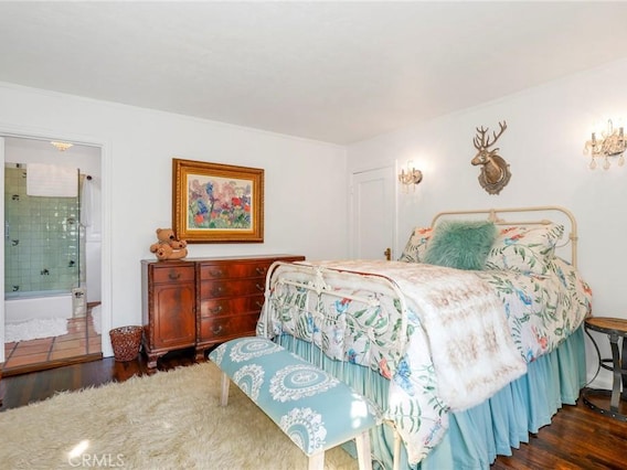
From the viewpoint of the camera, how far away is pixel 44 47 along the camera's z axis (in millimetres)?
2403

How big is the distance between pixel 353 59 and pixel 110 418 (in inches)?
117

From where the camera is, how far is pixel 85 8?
1966 millimetres

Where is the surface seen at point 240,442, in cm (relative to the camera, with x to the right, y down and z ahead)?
(-41, 119, 194)

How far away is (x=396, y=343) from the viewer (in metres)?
1.56

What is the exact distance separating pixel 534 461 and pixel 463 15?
252 centimetres

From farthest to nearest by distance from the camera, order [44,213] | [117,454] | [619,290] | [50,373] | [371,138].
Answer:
[44,213], [371,138], [50,373], [619,290], [117,454]

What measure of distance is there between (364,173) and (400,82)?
1.94 metres

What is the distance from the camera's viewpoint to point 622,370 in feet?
7.17

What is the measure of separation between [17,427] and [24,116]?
250 cm

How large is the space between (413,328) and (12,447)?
231cm

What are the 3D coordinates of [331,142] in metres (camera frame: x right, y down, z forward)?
(0.28, -1.34, 4.89)

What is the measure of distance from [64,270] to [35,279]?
0.38 meters

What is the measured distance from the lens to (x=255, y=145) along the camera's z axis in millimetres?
4272

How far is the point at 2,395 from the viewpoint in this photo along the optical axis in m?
2.62

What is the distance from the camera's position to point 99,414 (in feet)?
7.54

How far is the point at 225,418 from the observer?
2.20 m

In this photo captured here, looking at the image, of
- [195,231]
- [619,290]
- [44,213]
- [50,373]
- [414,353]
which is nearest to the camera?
[414,353]

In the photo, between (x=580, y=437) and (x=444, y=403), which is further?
(x=580, y=437)

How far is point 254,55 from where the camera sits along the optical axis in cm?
246

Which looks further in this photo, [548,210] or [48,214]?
[48,214]

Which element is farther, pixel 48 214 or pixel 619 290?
pixel 48 214

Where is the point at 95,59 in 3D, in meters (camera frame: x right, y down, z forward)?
(-1.59, -1.29, 2.54)
